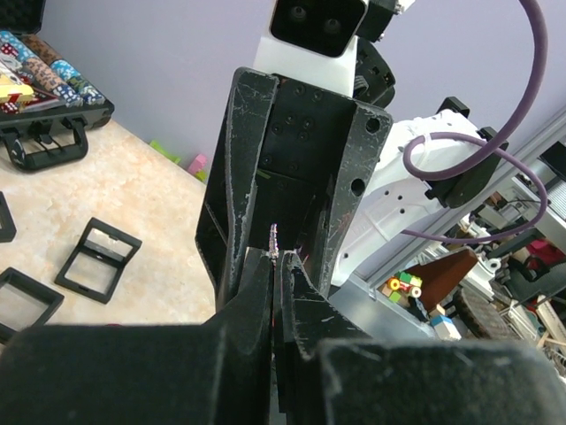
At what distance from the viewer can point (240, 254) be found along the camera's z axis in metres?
0.169

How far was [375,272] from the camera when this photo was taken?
0.966m

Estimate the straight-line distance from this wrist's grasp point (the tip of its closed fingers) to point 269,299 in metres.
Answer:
0.048

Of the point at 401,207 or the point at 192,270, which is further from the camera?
the point at 192,270

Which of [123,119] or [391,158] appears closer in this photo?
[391,158]

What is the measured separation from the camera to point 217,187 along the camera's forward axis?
0.210m

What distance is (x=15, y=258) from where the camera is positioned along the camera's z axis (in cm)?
45.9

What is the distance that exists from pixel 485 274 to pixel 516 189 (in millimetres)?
504

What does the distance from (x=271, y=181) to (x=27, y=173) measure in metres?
0.505

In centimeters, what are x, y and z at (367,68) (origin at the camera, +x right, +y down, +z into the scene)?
(6.0, -10.2, 27.1)

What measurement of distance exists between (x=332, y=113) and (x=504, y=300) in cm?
344.2

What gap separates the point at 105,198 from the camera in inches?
24.44

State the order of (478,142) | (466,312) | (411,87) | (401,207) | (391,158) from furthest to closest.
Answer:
(466,312), (411,87), (401,207), (478,142), (391,158)

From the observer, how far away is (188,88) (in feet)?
2.590

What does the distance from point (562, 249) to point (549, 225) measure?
0.279 feet

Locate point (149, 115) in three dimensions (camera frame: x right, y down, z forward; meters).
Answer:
(-0.290, -0.211, 0.827)

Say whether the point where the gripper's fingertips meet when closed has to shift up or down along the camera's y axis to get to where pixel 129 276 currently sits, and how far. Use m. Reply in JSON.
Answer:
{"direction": "down", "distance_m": 0.073}

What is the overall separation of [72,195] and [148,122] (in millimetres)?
307

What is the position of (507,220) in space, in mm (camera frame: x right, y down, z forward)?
(600, 23, 1020)

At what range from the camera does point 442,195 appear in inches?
19.73

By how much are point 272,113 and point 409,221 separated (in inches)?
14.81

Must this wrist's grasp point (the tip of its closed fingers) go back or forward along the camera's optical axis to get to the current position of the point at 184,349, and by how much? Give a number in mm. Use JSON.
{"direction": "back", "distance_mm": 116}

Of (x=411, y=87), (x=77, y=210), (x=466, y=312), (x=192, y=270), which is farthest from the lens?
(x=466, y=312)

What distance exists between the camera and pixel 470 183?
0.481 m

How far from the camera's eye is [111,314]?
48.7cm

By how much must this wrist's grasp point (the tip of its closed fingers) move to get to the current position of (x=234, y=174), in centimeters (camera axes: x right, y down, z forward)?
(-2.2, -3.7, 3.4)

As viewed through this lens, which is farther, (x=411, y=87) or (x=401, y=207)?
(x=411, y=87)
